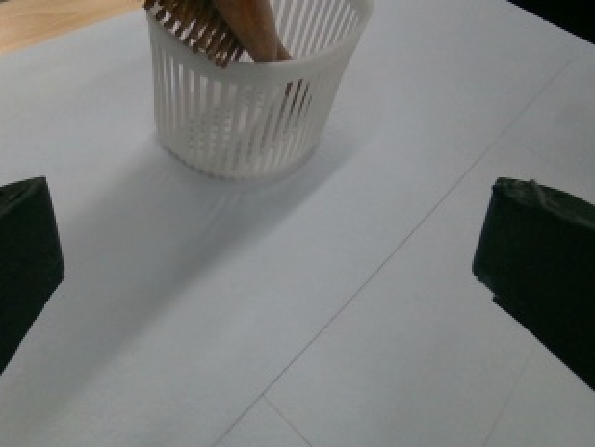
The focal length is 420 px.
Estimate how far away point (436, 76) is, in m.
0.381
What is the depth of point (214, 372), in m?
0.203
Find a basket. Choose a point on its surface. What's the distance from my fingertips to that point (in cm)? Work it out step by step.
Where the fingertips would meet: pixel (259, 213), depth ≈ 10.8 cm
Basket: pixel (241, 114), depth ≈ 22.4 cm
Ahead = object depth − fingertip depth = 22.4 − 10.8 = 11.6 cm
Right of the fingertips ≈ -0.4 cm
Down from the fingertips ≈ -5.8 cm
Distance = √(ahead² + right² + down²) = √(11.6² + (-0.4)² + (-5.8)²) = 13.0 cm
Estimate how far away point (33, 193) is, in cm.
7.6
